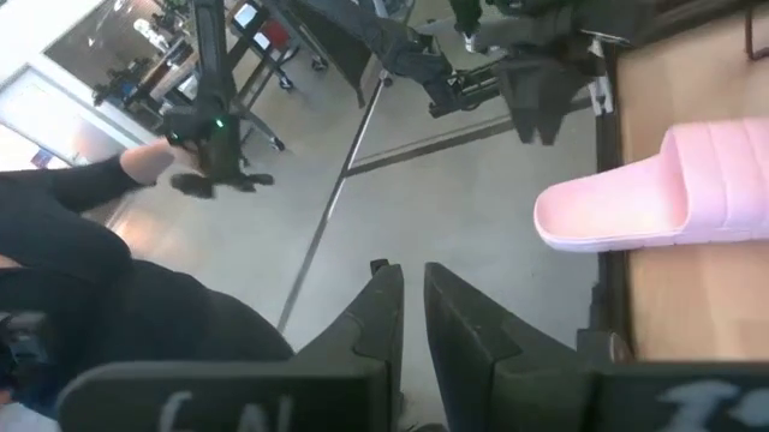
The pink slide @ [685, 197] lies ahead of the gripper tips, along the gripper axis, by 0.23 metres.
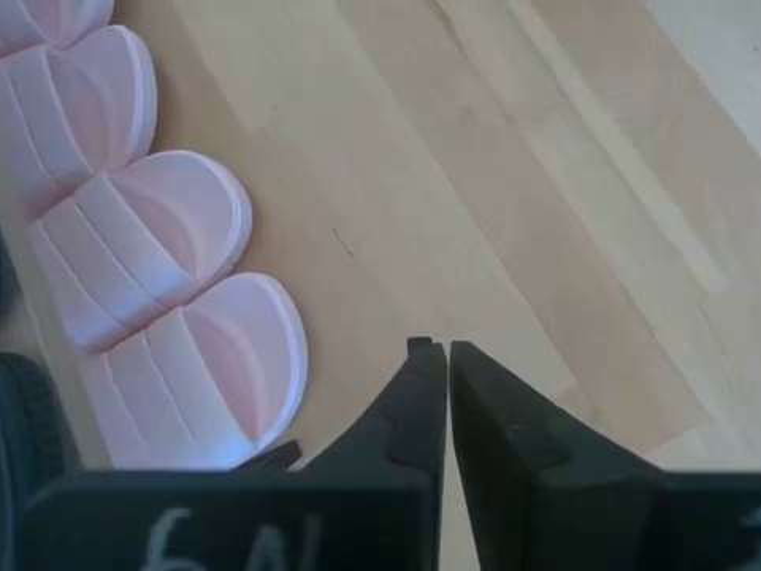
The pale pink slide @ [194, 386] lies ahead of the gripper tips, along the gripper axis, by 0.15 metres.
